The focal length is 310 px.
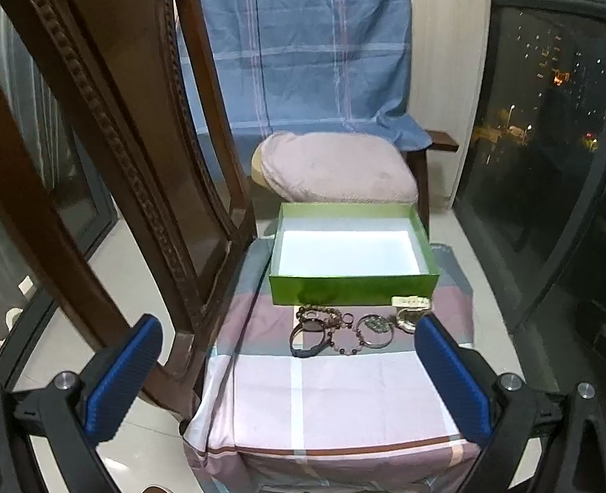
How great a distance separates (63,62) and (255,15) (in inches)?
40.77

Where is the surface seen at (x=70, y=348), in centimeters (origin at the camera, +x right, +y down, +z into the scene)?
(-79.4, 37.0, 80.8)

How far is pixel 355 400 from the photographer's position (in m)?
0.383

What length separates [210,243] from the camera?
42.0 cm

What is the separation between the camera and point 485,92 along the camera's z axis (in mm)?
1062

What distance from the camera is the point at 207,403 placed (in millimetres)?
345

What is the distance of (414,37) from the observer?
0.957m

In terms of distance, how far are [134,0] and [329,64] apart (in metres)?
0.966

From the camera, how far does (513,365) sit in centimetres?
81.8

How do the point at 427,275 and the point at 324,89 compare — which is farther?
the point at 324,89

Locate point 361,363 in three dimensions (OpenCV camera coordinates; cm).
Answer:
(8.6, 17.2, 42.7)

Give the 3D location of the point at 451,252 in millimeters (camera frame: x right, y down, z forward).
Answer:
(326, 17, 629)

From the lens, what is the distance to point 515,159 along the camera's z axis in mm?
942

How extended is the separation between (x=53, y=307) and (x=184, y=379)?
1.018 m

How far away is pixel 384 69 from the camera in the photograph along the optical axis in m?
1.019

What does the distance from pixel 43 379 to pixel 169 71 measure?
1.044m

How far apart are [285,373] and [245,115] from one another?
0.952m

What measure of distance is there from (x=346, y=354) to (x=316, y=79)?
1.013m

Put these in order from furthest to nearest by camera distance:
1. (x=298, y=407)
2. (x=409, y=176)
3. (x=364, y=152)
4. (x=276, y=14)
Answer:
(x=276, y=14) > (x=364, y=152) > (x=409, y=176) > (x=298, y=407)

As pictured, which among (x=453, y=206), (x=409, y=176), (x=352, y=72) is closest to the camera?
(x=409, y=176)

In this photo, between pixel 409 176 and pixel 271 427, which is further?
pixel 409 176

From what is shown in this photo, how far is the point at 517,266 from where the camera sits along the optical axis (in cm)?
94.2
